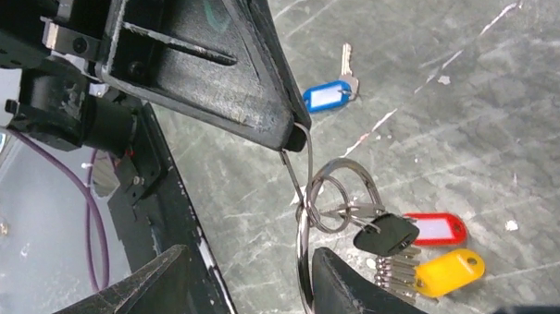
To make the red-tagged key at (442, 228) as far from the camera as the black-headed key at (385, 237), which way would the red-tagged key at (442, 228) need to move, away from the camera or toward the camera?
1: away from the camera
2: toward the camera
2
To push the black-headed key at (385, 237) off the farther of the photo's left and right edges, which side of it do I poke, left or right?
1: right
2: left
1
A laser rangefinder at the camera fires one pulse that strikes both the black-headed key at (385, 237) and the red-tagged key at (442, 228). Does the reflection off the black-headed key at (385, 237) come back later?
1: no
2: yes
1
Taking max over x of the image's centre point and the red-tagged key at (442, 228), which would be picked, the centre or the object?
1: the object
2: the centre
1
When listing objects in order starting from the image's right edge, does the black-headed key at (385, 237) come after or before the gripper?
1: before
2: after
1
